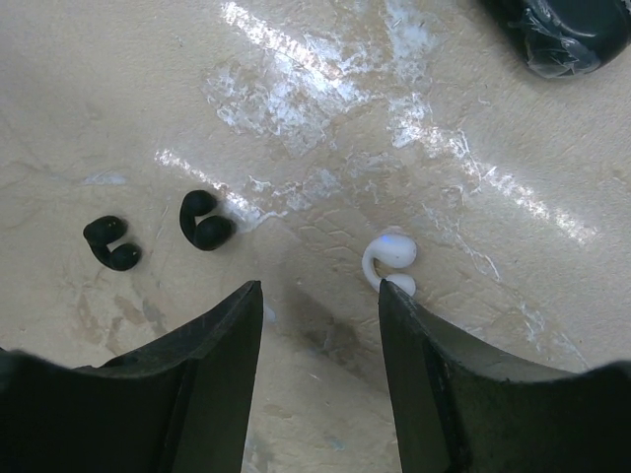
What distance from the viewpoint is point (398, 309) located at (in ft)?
0.362

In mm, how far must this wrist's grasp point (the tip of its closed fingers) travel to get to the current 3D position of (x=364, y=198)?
43

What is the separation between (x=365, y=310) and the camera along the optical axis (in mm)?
171

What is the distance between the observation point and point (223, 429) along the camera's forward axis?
0.090 m

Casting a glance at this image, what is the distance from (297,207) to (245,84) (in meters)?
0.057

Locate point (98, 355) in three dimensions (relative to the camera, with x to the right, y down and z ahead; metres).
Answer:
(-0.118, 0.059, 0.201)

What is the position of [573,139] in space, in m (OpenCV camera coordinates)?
(0.095, -0.039, 0.145)

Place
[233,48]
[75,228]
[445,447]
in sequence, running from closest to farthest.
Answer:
[445,447] → [233,48] → [75,228]

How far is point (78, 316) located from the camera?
19.9cm

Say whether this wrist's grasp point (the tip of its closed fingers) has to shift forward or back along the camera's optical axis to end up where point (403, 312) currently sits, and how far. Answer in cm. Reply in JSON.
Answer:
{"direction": "back", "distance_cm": 4.3}

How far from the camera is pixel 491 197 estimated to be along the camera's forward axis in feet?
0.505

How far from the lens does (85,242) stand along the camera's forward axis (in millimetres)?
192

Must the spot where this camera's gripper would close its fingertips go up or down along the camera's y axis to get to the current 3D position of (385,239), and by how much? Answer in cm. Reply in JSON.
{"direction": "up", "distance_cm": 1.9}

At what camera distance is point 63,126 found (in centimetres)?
18.4

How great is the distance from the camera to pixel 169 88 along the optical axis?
0.171 metres

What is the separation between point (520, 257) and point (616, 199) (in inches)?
1.60

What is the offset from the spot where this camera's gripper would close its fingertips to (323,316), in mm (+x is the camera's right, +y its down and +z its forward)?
(2, 15, 25)

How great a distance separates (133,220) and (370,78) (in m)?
0.126

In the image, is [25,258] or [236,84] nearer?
[236,84]

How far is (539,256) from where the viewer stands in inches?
6.06

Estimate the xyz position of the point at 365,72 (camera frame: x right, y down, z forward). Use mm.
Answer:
(17, -68, 155)

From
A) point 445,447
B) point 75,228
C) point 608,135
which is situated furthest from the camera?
point 75,228

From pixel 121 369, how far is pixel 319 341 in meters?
0.119

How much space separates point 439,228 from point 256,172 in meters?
0.081

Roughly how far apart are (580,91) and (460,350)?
0.395 ft

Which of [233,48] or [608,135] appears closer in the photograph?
[608,135]

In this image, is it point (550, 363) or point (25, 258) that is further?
point (25, 258)
